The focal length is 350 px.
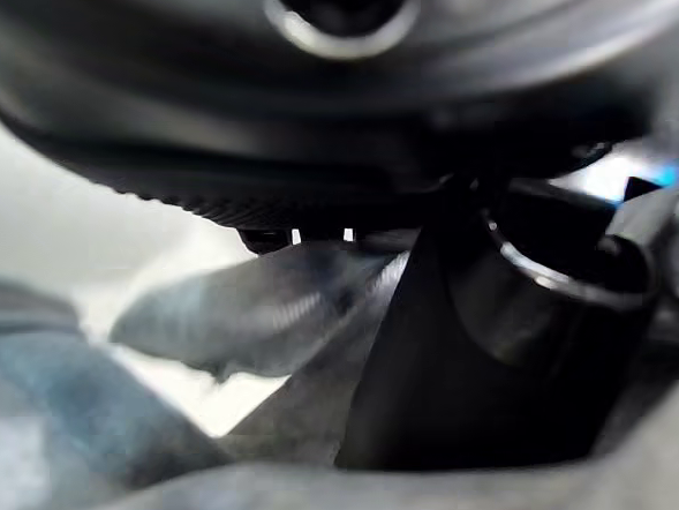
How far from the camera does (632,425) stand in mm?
52

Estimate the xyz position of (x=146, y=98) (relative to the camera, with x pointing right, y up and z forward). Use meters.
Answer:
(-0.029, 0.023, 0.055)

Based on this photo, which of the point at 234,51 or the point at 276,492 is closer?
the point at 234,51

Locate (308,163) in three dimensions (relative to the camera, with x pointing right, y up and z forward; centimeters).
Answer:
(-0.5, 1.6, 6.3)

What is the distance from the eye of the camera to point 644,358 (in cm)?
6.2

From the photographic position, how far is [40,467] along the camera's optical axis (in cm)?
10.9

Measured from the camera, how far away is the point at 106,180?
7.3 cm

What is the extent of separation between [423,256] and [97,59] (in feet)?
0.204

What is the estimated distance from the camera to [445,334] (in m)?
0.069

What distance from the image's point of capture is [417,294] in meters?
0.075

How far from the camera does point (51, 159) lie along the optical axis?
70 millimetres

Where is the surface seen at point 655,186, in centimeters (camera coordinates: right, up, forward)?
(5.8, 1.3, 6.1)

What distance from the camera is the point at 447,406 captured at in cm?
5.0

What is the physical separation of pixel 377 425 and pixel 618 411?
5.0 cm

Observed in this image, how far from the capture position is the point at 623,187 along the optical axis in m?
0.059

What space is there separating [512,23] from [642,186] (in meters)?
0.041

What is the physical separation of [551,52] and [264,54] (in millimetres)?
39

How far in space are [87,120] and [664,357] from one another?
0.114m

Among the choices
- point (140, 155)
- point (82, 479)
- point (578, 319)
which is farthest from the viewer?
point (82, 479)

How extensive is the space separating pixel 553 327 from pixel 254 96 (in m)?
0.054

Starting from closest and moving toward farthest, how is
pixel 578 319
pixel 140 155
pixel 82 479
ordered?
pixel 578 319 → pixel 140 155 → pixel 82 479

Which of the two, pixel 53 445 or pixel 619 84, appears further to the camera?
pixel 53 445
